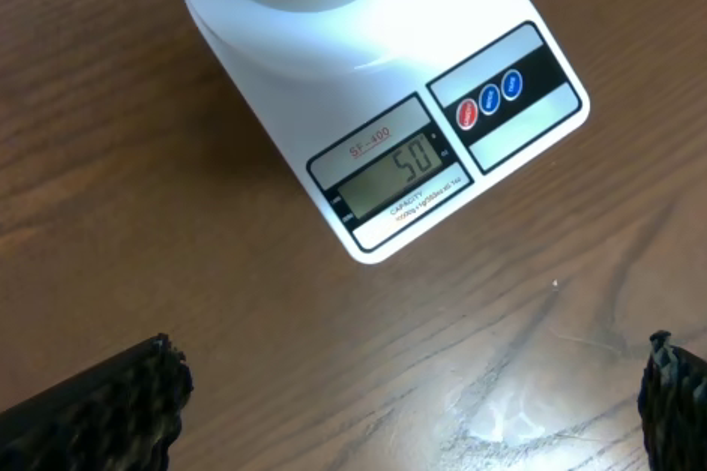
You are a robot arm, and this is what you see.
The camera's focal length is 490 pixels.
Pushing the blue MODE button @ 512,83 from its left side in the image, would it travel toward the middle or the edge of the photo?
=> The edge.
If fog creeps into the image from the bottom edge, which of the display or the blue MODE button @ 512,83 is swallowed first?
=> The display.
